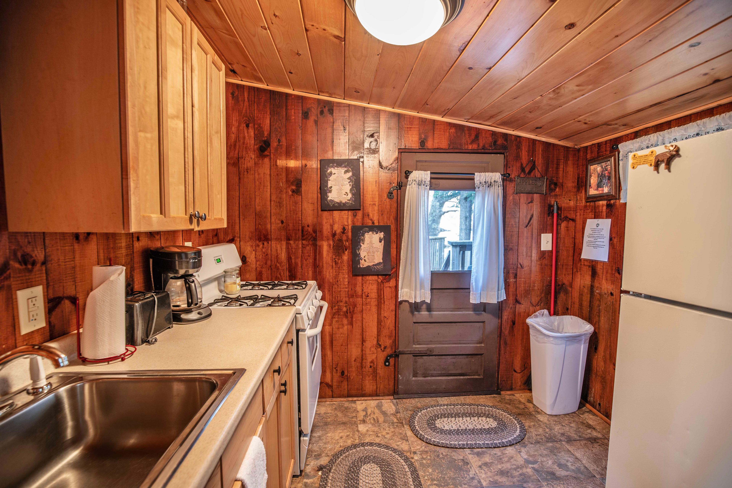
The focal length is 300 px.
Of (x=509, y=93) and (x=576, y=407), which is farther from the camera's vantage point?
(x=576, y=407)

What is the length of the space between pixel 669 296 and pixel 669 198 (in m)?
0.37

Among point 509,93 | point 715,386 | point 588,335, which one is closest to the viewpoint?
point 715,386

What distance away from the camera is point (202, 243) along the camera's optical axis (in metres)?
2.13

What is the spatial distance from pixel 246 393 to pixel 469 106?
205 cm

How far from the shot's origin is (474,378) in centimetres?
246

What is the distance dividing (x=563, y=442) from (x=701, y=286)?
1420mm

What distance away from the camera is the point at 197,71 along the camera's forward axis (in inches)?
49.9

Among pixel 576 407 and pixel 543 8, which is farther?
pixel 576 407

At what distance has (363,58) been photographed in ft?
5.22

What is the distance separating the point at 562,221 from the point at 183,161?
269 cm

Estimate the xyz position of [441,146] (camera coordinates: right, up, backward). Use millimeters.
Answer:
(585, 759, -2355)

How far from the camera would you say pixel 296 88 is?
2.15 meters

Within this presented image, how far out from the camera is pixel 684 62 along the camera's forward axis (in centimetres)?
127

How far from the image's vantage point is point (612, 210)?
2162 mm

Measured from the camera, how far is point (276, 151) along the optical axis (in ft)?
7.45

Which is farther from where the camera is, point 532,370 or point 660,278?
point 532,370

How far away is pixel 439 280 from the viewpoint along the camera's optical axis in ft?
7.89

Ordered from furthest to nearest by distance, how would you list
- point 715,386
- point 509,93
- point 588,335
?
point 588,335, point 509,93, point 715,386

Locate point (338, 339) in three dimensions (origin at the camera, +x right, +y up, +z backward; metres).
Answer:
(-0.22, -0.75, -2.38)

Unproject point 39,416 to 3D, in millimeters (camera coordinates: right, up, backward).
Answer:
(-847, -449, -788)

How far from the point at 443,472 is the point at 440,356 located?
0.85 metres

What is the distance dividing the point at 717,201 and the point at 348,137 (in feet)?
6.36
